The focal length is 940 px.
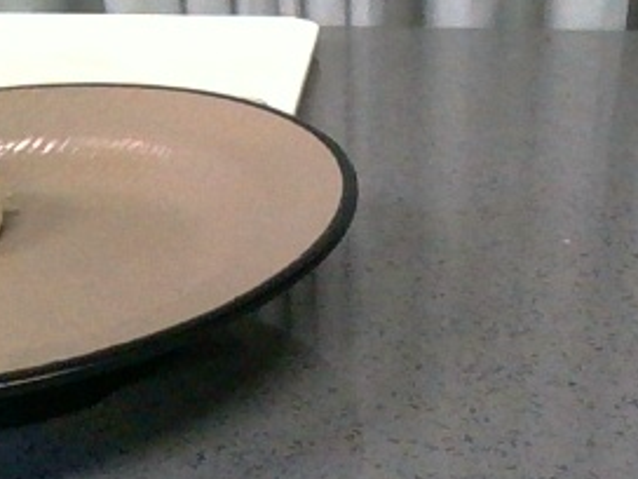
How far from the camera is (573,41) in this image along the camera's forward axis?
682 mm

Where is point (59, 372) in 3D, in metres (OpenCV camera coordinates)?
(-0.055, 0.029, 0.205)

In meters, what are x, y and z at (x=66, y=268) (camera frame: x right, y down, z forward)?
(-0.079, 0.010, 0.306)

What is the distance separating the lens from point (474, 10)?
2.392 feet

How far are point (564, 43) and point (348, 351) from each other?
44.8cm

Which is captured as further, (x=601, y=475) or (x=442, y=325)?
(x=442, y=325)

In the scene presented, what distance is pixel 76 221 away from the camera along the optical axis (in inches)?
13.25

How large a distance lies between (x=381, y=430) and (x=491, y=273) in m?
0.11

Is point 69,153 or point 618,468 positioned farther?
point 69,153

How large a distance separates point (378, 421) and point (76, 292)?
3.95 inches

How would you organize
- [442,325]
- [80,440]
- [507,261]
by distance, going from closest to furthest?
[80,440] < [442,325] < [507,261]

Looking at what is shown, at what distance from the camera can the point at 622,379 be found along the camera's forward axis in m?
0.28

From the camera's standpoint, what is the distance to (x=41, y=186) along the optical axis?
1.182 feet

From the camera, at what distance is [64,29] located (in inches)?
27.73

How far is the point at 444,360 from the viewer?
29.2 centimetres

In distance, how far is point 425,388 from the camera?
27.6 centimetres

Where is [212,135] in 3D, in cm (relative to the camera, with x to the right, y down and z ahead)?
(-3.9, -3.8, 36.1)

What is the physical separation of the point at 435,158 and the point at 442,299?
0.15 meters

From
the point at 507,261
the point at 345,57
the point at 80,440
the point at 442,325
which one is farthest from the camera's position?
the point at 345,57

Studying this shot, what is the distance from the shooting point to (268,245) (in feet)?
0.89

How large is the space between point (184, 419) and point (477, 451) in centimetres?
8.4

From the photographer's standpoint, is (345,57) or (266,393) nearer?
(266,393)

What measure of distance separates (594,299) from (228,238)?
0.426 ft
